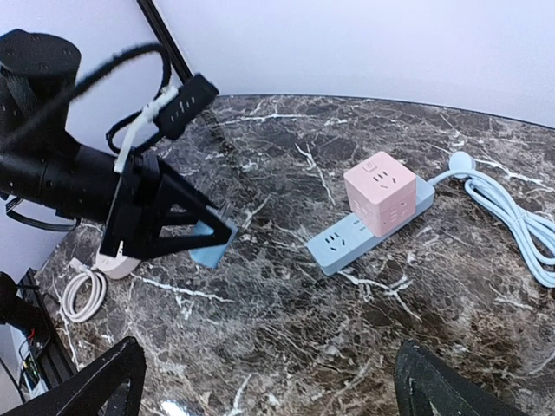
If you cut the photo in half but wanted to keep the pink cube socket, which half would you keep, right or left?
right
With col = 1 - int(2 * x / width), which index would the pink cube socket get, column 1 or column 0?
column 0
